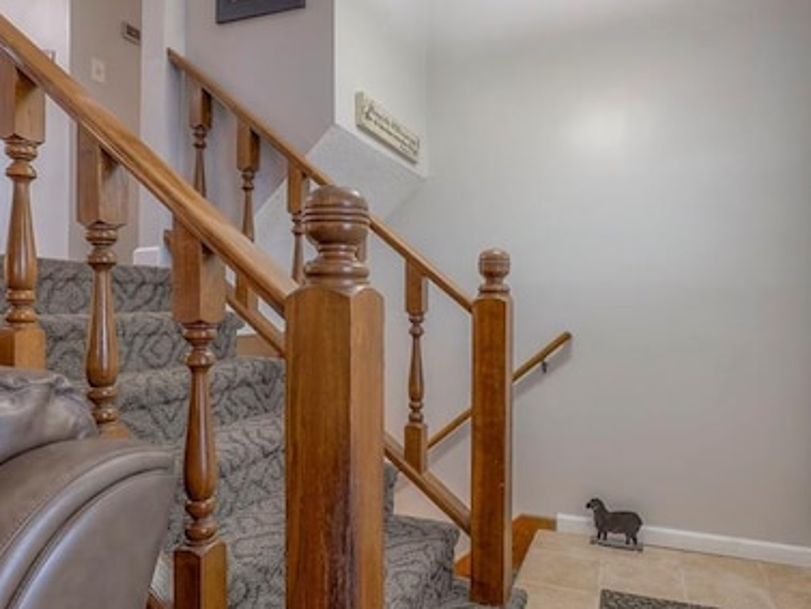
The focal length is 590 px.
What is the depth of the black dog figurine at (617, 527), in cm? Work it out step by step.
Opposite edges: (592, 522), (642, 522)
Physical size ≈ 21.3 cm
Apparent size = 642 - 592 = 50 px
Distance from the camera = focal length * physical size / apparent size = 590 * 21.3 / 50 = 251.3 cm
